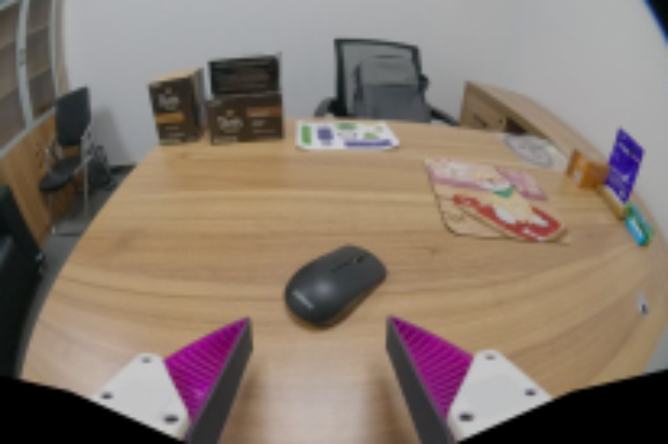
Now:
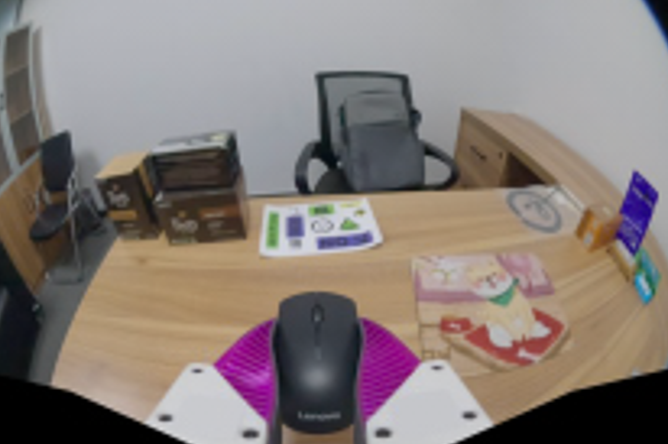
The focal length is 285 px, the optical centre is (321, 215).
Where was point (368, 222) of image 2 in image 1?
[386, 134]
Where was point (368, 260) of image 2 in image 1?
[388, 156]
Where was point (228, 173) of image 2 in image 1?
[276, 81]
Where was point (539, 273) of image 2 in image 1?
[533, 186]
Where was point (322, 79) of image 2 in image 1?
[340, 44]
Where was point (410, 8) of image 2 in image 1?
out of view
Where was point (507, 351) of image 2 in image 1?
[513, 227]
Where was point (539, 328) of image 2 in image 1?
[539, 220]
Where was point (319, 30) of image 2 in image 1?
[337, 4]
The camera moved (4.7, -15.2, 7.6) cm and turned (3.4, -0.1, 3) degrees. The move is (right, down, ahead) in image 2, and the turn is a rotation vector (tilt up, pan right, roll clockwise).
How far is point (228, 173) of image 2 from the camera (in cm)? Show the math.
Match in image 1: (276, 81)
Lens distortion: too large to triangulate
Estimated depth ≈ 40.5 cm
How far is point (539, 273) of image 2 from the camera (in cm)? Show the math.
Match in image 1: (533, 186)
Lens distortion: too large to triangulate
Estimated depth ≈ 36.7 cm
